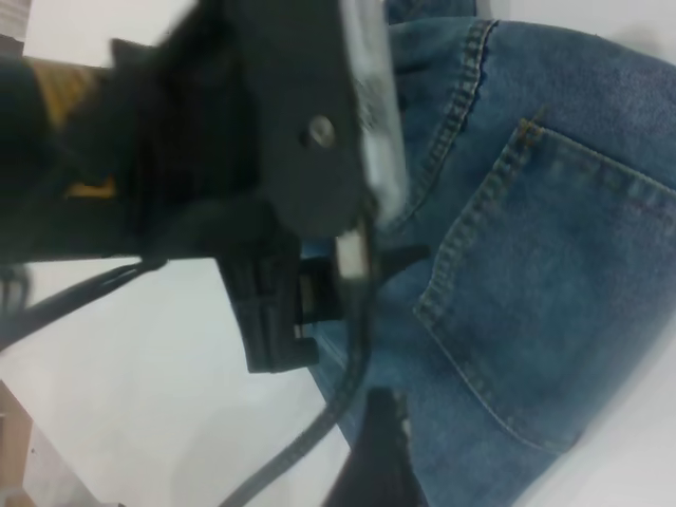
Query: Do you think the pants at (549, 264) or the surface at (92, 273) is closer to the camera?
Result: Closer: the pants at (549, 264)
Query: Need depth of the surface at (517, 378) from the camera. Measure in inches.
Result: About 11.7 inches.
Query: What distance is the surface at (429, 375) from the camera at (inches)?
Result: It's about 12.8 inches away.
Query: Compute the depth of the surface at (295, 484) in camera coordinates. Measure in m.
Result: About 0.432 meters from the camera.
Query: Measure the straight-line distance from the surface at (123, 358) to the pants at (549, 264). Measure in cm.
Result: About 44.3 centimeters.
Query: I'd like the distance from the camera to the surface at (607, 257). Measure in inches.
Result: 10.5 inches or so.
